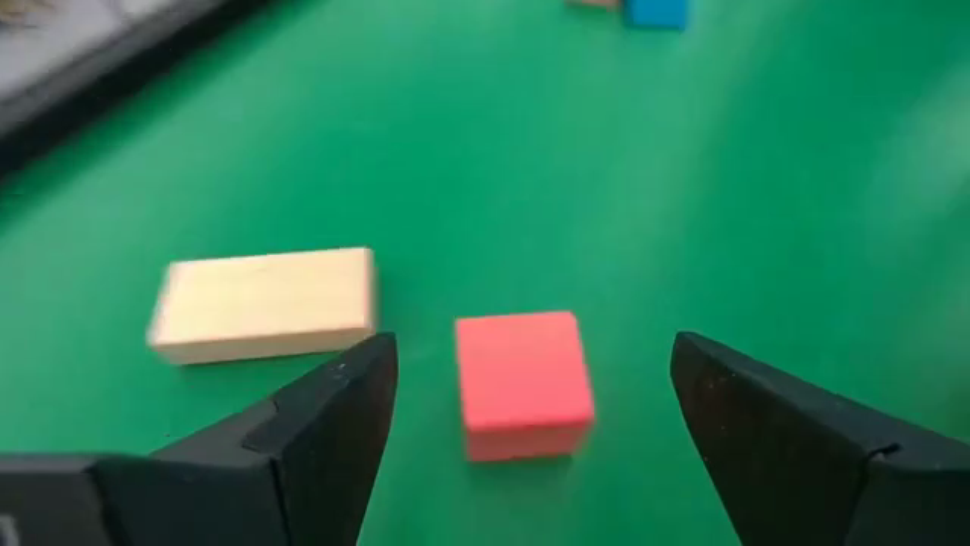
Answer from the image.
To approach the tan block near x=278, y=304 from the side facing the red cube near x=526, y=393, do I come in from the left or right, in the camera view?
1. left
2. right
2
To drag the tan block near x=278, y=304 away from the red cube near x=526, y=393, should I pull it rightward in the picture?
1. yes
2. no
2
